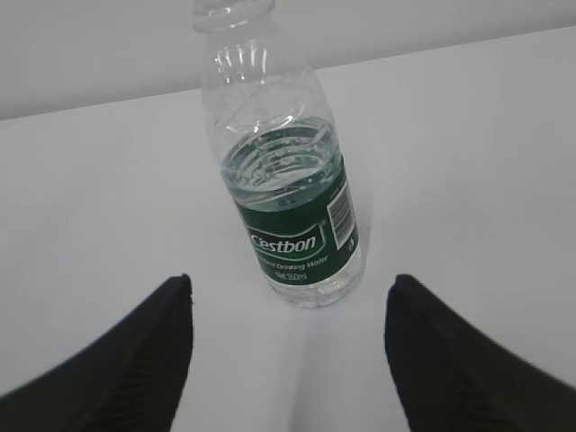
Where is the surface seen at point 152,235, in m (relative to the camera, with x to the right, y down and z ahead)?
(-0.103, 0.027, 0.332)

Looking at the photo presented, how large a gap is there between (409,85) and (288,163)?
0.255 metres

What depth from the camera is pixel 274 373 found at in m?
0.221

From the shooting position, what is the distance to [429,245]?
0.843 ft

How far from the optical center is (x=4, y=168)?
19.11 inches

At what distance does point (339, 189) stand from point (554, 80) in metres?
0.248

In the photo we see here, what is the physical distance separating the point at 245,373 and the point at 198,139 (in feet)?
0.851

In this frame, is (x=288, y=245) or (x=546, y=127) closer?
(x=288, y=245)

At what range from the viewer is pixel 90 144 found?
1.579 feet

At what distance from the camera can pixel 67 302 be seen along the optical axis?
0.300 m

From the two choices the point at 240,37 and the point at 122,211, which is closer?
the point at 240,37

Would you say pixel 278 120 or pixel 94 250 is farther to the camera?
pixel 94 250

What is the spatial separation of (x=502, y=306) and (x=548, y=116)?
0.170 meters

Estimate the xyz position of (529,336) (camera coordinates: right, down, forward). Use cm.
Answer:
(10.9, 6.2, 20.2)

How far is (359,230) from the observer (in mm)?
281

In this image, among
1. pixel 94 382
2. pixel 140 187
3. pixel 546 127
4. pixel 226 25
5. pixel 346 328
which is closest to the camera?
pixel 94 382

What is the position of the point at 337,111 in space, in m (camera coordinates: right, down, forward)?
(0.043, -0.080, 0.401)

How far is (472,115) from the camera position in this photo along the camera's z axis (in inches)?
13.44

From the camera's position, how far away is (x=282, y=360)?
225 mm

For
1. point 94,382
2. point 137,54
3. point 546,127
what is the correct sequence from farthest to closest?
point 137,54 → point 546,127 → point 94,382

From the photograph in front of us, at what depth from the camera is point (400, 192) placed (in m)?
0.298

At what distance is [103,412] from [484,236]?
0.755 feet

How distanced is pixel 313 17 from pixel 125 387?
17.52 inches
